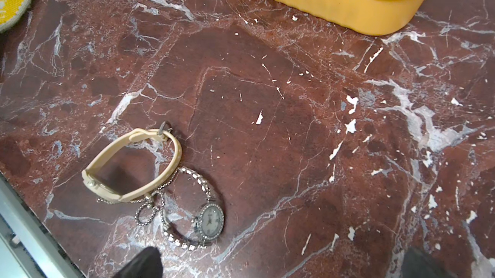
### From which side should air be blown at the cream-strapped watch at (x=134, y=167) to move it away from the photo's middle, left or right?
right

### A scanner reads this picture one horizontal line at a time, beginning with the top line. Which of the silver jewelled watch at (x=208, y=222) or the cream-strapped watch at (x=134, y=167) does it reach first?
the cream-strapped watch

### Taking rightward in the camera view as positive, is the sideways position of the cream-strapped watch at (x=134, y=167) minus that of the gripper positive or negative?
negative

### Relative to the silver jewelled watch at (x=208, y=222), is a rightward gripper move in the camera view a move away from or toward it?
away from

